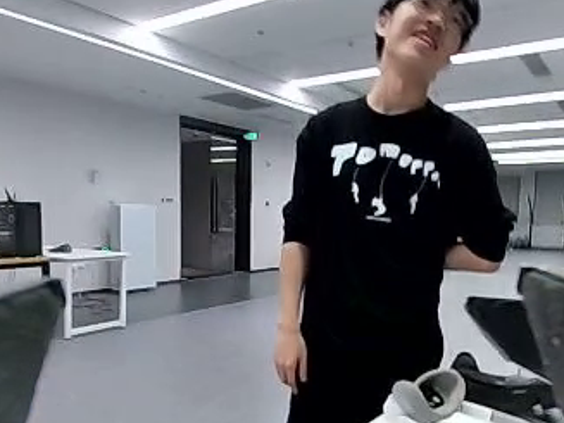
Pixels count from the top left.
In this picture, how far from the camera is the spot at pixel (x=57, y=299)?
(A) 9.0 centimeters (B) 13.2 centimeters
=> A
Which sits in front relative to the camera, the spot at pixel (x=419, y=410) or the spot at pixel (x=282, y=356)?
(A) the spot at pixel (x=282, y=356) (B) the spot at pixel (x=419, y=410)
=> B
Depth estimate for the spot at pixel (x=375, y=99), please.
(A) 63.9 centimeters (B) 116.0 centimeters (C) 35.2 centimeters
=> B
What depth would a depth sensor at the camera report for the spot at pixel (x=471, y=252)?
(A) 116.2 centimeters (B) 81.8 centimeters
=> A
What depth does the camera see the spot at pixel (x=447, y=252) at?
(A) 28.3 centimeters (B) 235.9 centimeters (C) 116.4 centimeters (D) 57.4 centimeters
=> C
